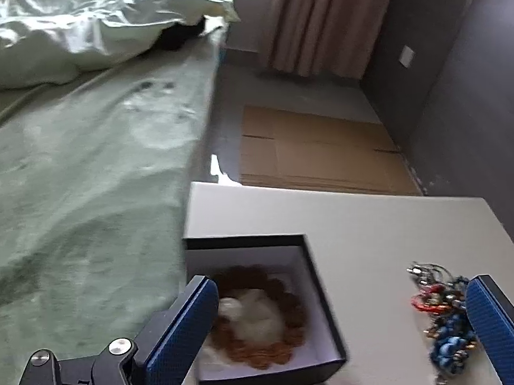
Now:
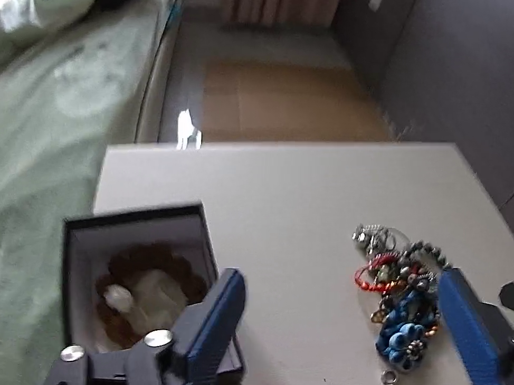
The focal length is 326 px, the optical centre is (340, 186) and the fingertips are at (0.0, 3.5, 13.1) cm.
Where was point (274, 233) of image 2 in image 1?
[345, 265]
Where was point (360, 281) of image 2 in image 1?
[416, 304]
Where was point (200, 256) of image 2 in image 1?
[290, 280]
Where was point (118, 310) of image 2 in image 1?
[229, 318]
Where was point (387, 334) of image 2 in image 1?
[439, 344]
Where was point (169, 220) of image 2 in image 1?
[269, 247]
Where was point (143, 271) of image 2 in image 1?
[241, 289]
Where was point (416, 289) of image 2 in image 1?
[460, 312]
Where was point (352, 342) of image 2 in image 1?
[410, 351]
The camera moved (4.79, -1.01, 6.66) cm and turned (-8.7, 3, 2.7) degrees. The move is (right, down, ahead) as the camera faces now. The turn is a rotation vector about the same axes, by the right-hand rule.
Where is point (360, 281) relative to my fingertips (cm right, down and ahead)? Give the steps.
In image 1: (416, 304)
Lens distortion: too large to triangulate
Depth by eye ≈ 25.4 cm
Right of the camera ≈ 1.6 cm
Down from the camera ≈ 7.6 cm
From the fingertips = (right, down, depth) - fingertips = (1.6, 7.6, 25.4) - (0.0, 3.5, 13.1) = (1.6, 4.1, 12.3) cm
Between the fingers? no
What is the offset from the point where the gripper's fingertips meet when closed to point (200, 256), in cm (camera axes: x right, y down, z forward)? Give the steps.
In image 1: (290, 280)
Lens distortion: too large to triangulate
Depth by eye ≈ 22.1 cm
Right of the camera ≈ -10.3 cm
Down from the camera ≈ 5.2 cm
From the fingertips = (right, down, depth) - fingertips = (-10.3, 5.2, 22.1) - (0.0, 3.5, 13.1) = (-10.3, 1.7, 9.0) cm
Between the fingers? no
